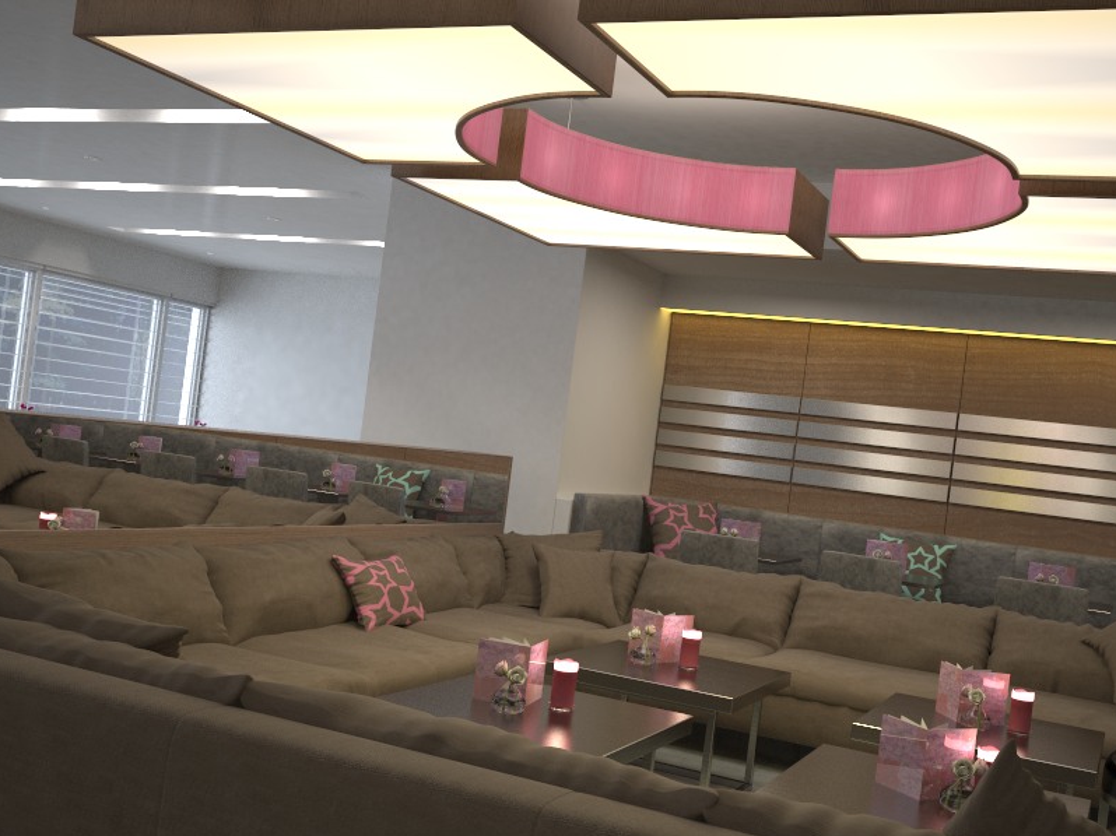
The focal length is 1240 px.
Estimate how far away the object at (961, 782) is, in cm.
274.0
